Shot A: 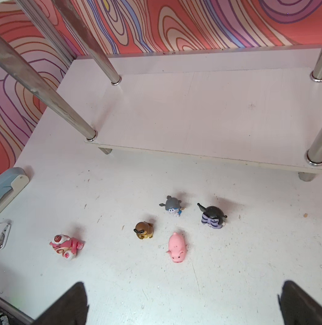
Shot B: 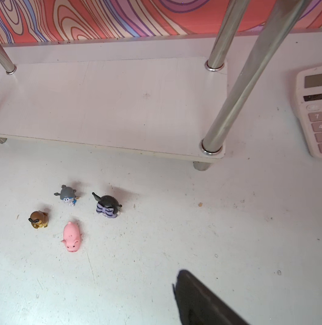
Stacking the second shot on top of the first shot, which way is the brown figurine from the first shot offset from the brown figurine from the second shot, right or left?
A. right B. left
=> A.
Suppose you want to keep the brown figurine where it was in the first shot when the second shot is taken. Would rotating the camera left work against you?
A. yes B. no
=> B.
